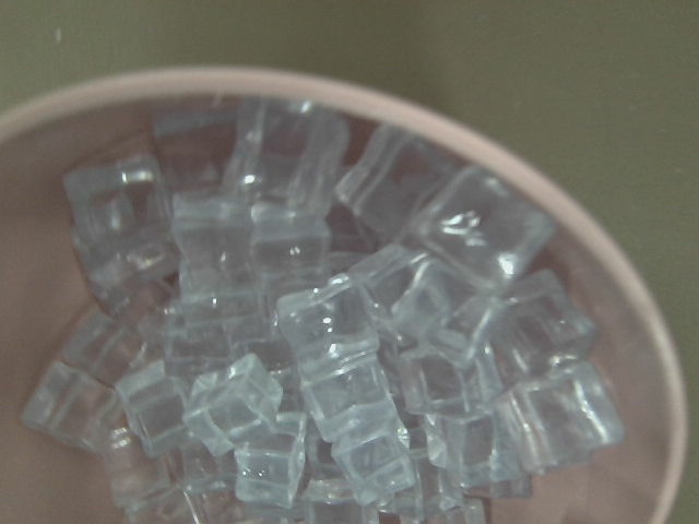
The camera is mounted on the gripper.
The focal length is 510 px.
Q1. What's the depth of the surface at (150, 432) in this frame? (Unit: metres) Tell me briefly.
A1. 0.171 m or so.

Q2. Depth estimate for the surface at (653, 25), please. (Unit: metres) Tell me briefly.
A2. Somewhere near 0.161 m.

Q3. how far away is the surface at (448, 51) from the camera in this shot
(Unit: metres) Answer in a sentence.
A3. It's about 0.169 m away.

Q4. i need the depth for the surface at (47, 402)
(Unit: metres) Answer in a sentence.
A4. The depth is 0.168 m.

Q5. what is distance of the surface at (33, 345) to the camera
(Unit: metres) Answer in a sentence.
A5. It's roughly 0.164 m from the lens.

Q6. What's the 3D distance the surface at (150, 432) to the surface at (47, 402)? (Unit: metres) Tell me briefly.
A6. Estimated: 0.035 m.

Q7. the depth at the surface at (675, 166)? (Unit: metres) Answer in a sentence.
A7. It's 0.181 m away.

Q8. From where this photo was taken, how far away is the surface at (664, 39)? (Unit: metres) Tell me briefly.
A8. 0.163 m, roughly.

